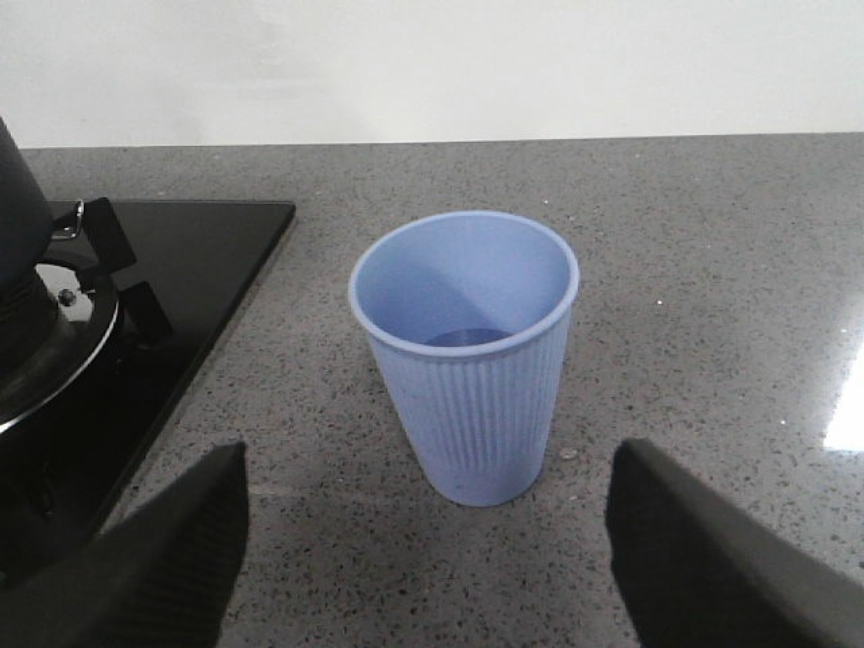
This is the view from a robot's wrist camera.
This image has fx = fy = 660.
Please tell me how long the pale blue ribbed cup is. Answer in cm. My estimate is 11.4cm.
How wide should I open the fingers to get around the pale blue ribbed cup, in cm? Approximately 7.2cm.
